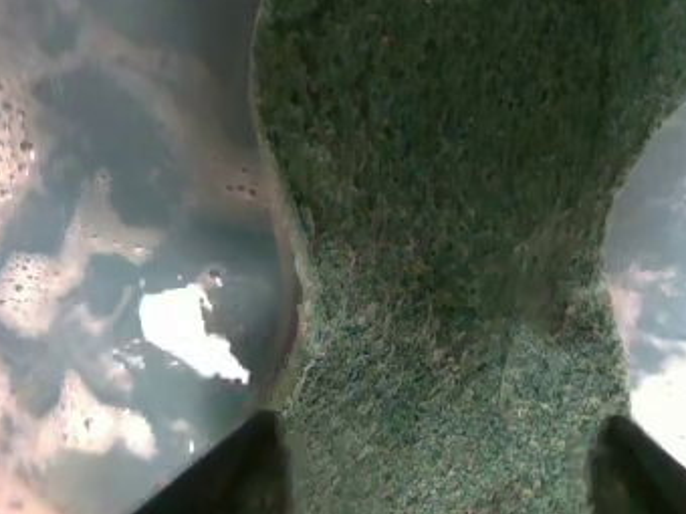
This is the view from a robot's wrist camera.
Find the distance between point x=674, y=192 and the camera. Give it in inches.
I'd estimate 4.5 inches.
How far do you reckon point x=674, y=192 is from point x=656, y=218? Give it in inches.
Roughly 0.2 inches.
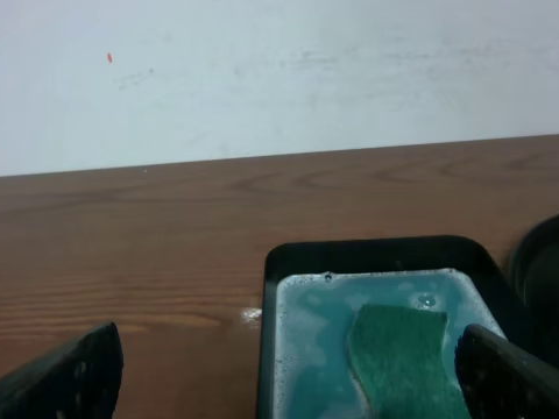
Find the distance between point x=387, y=332 and the camera. Give it in inches.
I'd estimate 10.2 inches.
How far do you reckon point x=147, y=331 is from point x=306, y=94? Give it in inches.
Roughly 16.8 inches.
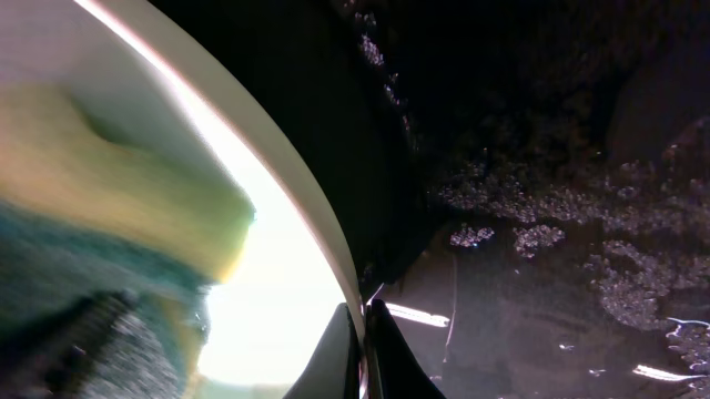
Find the distance between point x=336, y=95 and the camera. Give it in inches.
I'd estimate 2.8 inches.
How far do you reckon point x=336, y=95 is from point x=305, y=278? Give it in inches.
Roughly 1.9 inches.
